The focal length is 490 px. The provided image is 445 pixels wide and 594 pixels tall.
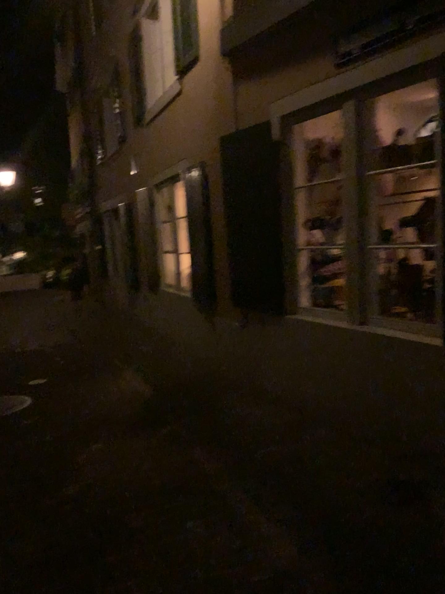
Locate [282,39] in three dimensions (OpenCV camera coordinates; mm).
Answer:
(448, -1833, 3617)

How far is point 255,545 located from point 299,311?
1.95 metres

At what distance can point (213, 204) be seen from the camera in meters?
4.77

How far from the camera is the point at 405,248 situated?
3018mm

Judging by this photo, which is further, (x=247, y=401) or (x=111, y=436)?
(x=247, y=401)

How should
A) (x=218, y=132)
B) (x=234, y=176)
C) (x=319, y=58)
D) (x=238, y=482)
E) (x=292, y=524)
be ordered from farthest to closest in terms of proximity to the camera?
(x=218, y=132)
(x=234, y=176)
(x=319, y=58)
(x=238, y=482)
(x=292, y=524)

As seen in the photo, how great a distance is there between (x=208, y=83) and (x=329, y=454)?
3.49 m

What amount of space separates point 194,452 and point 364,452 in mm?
1138

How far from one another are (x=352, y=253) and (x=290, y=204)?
2.56 feet

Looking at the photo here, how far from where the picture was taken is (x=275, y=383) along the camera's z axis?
412cm

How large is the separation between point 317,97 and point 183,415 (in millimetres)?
2689

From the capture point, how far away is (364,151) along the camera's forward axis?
10.6 ft

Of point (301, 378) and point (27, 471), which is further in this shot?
point (301, 378)

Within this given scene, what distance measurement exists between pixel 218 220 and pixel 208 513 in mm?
2746

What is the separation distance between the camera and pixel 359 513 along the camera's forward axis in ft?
8.38

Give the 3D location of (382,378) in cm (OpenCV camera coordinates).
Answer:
(102, 56, 314)

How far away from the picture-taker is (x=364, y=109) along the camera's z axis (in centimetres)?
321

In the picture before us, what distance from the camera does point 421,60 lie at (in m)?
2.71

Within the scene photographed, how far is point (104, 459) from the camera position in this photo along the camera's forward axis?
11.4ft

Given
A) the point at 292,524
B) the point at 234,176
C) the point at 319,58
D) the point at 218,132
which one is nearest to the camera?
the point at 292,524

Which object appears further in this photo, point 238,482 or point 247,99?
point 247,99

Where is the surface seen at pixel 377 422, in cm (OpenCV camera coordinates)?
(102, 86, 322)

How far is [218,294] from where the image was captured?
16.1ft
